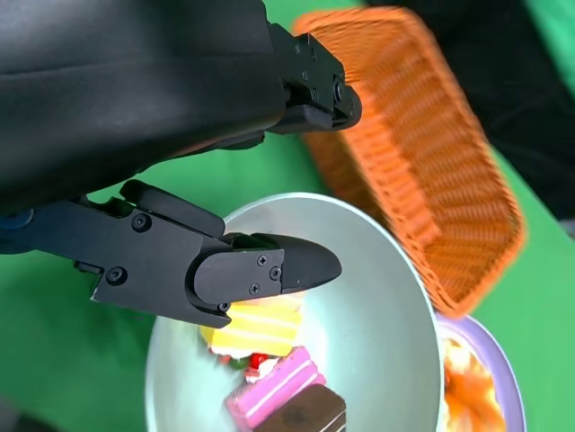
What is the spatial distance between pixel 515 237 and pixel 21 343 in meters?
0.46

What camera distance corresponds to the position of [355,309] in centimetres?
30.0

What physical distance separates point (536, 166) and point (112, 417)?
0.95 metres

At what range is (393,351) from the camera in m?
0.28

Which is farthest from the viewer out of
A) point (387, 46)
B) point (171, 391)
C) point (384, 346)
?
point (387, 46)

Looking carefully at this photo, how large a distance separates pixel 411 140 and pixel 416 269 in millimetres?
208

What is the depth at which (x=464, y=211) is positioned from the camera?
1.423 feet

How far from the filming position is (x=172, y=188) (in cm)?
28.8

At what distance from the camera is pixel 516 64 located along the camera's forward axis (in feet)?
2.43

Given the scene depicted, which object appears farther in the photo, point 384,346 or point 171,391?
point 384,346

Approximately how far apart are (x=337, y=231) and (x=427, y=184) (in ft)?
0.74

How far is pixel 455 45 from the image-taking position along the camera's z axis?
767 mm

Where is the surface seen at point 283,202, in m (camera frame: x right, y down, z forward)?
(-0.007, -0.010, 0.230)

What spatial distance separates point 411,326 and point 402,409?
0.06m

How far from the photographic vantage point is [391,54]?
16.30 inches

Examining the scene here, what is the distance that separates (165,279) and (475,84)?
2.894 ft

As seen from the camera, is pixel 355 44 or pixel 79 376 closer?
pixel 79 376

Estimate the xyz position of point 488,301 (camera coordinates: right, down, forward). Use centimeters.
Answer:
(25.4, 11.0, 45.7)

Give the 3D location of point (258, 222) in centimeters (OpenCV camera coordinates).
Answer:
(-2.4, 0.4, 23.6)

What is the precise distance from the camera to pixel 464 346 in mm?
388

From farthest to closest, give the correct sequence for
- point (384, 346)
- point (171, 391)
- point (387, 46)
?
point (387, 46) > point (384, 346) > point (171, 391)

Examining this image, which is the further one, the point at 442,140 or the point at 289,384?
the point at 442,140

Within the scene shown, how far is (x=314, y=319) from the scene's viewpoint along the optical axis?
0.30 meters
